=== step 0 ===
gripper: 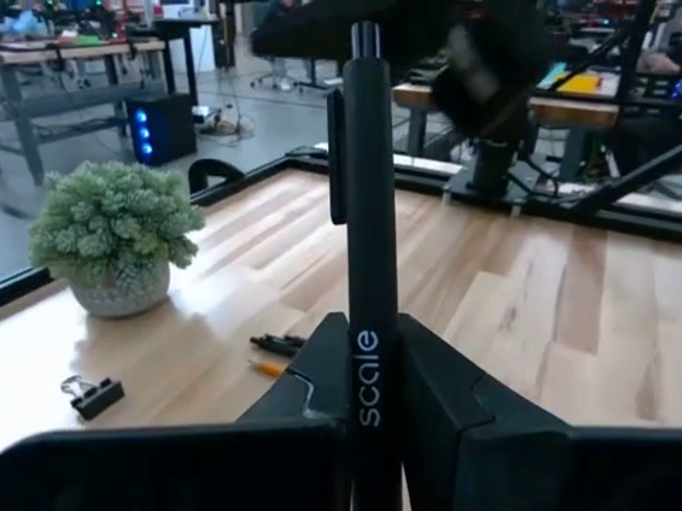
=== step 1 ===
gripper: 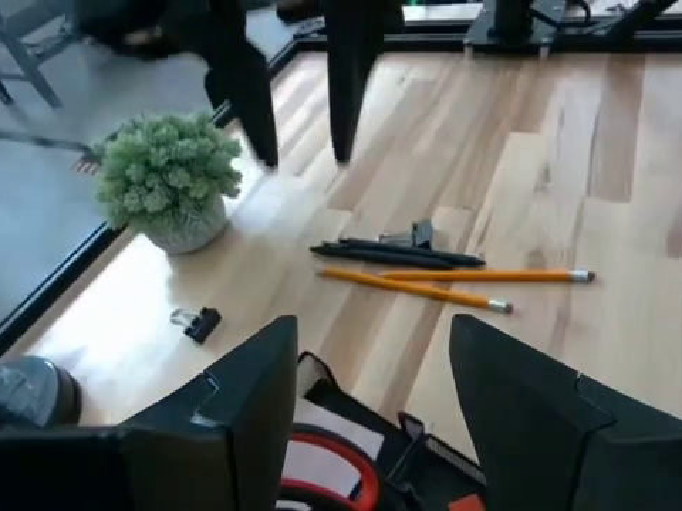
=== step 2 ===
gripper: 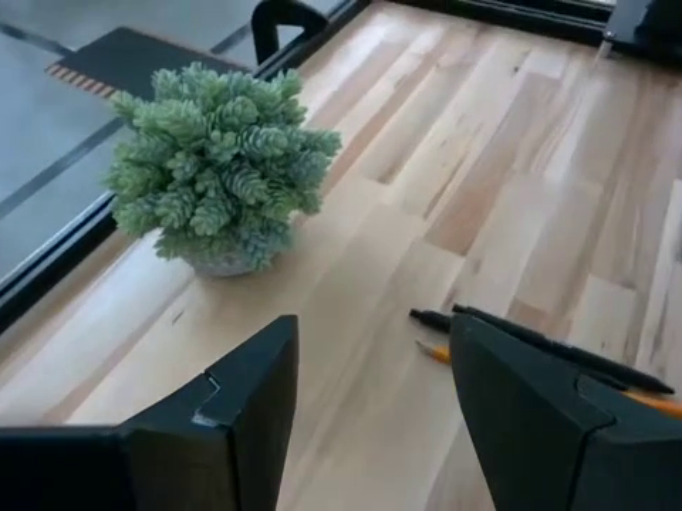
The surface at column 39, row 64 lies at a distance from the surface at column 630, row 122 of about 266 centimetres.
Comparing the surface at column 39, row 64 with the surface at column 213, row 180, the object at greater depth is the surface at column 39, row 64.
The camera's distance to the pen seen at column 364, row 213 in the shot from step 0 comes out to 9 centimetres.
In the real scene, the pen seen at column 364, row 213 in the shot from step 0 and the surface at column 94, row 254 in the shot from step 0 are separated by 35 centimetres, point to point.
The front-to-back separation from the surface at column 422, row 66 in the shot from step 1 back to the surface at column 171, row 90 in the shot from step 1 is 222 centimetres.
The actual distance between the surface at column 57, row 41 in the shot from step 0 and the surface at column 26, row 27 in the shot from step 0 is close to 34 centimetres.
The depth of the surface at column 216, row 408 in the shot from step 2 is 6 centimetres.
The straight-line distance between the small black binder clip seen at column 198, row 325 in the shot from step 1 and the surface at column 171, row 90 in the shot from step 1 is 290 centimetres.
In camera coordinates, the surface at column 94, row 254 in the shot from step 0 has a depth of 38 centimetres.
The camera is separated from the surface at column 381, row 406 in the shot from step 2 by 29 centimetres.
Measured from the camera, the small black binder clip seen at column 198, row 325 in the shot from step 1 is 43 centimetres away.
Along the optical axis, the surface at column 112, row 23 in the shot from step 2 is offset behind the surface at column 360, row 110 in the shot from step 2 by 198 centimetres.
